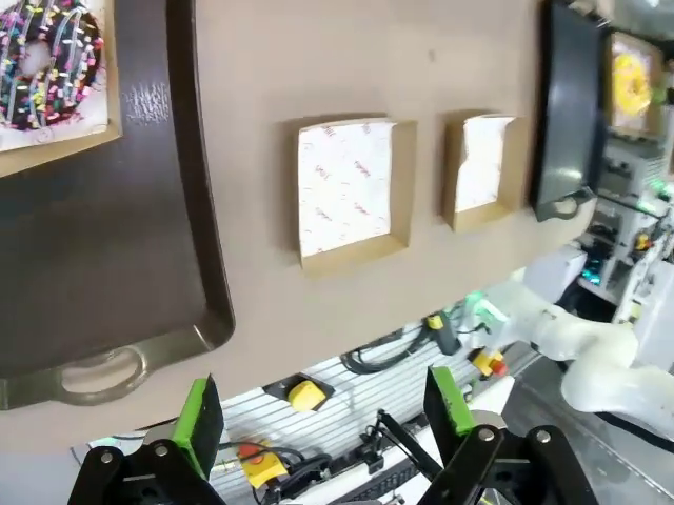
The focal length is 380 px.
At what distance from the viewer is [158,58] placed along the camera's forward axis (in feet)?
0.771

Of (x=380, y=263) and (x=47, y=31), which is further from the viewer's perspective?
(x=380, y=263)

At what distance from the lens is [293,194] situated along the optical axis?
1.147 ft

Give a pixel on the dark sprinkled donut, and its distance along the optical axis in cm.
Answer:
(46, 59), 16.2 cm

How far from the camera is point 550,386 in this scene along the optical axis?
10.983 ft

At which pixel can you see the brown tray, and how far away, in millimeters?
[96,231], 263 millimeters

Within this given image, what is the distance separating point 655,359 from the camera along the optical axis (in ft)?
6.326

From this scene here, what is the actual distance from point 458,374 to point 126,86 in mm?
1024

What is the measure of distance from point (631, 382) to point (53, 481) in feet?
3.661

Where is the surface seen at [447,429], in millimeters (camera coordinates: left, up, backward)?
(-34, -53, -106)

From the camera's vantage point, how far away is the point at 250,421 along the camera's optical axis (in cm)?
63.6

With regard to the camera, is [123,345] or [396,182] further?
[396,182]

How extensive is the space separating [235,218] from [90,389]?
0.725ft

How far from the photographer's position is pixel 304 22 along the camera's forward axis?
28.2 cm

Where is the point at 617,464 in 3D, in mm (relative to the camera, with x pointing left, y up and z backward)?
(-2482, -1827, -2318)

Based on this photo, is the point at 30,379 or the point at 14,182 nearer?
the point at 14,182

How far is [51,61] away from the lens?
0.538 feet

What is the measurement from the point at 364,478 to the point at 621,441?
3250 millimetres

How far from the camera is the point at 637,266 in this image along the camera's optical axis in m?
1.775
